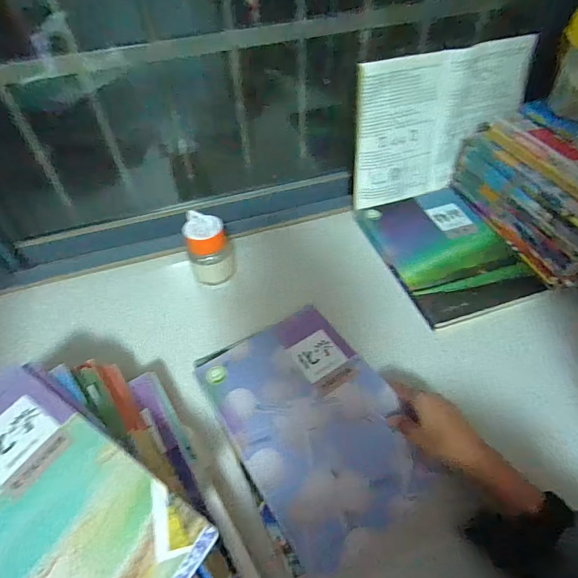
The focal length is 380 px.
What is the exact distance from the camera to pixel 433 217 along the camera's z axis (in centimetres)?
74.7

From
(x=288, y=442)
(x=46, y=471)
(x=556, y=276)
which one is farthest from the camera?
(x=556, y=276)

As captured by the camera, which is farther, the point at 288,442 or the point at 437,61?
the point at 437,61

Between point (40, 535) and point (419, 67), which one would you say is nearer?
point (40, 535)

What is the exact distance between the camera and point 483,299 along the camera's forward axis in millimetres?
689

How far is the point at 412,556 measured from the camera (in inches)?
16.68

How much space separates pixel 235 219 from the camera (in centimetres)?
77.2

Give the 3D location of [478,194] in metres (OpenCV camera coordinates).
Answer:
(0.371, -0.186, 0.744)

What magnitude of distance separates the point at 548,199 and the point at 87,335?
775 mm

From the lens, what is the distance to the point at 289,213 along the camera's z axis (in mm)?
820

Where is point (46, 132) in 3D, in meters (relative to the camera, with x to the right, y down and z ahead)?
(-0.404, -0.261, 0.633)

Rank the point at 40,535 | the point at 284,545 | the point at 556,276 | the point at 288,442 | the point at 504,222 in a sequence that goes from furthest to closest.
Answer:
the point at 504,222, the point at 556,276, the point at 288,442, the point at 284,545, the point at 40,535

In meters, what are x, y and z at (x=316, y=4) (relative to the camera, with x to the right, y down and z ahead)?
(0.045, -0.465, 0.622)

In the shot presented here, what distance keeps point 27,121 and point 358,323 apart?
0.632m

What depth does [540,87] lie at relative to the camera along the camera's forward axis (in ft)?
2.370

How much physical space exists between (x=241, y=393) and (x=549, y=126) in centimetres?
70.7

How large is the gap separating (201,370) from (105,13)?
0.549 meters

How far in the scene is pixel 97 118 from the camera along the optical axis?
658 millimetres

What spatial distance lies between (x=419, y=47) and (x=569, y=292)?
51.9cm

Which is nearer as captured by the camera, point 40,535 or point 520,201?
point 40,535

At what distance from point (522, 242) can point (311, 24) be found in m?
0.521

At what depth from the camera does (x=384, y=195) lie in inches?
31.19

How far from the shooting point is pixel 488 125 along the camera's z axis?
735mm
